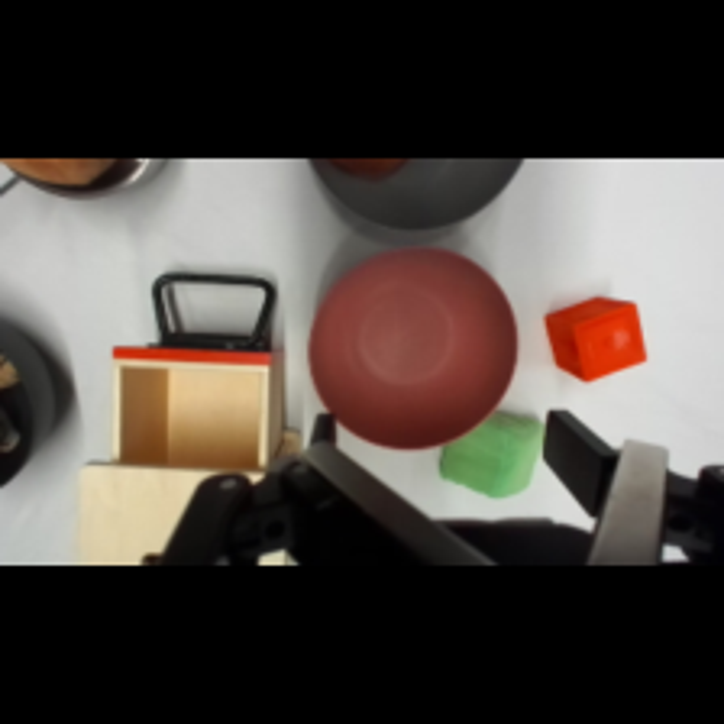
For a robot that picked up the round salmon-pink plastic bowl at (x=412, y=347), which way would it carry it to reach the red cube-like block at (x=593, y=340), left or right in the frame?
Right.
I'm curious, is the round salmon-pink plastic bowl at (x=412, y=347) wider than 7.7 centimetres? Reply YES or NO.
YES.
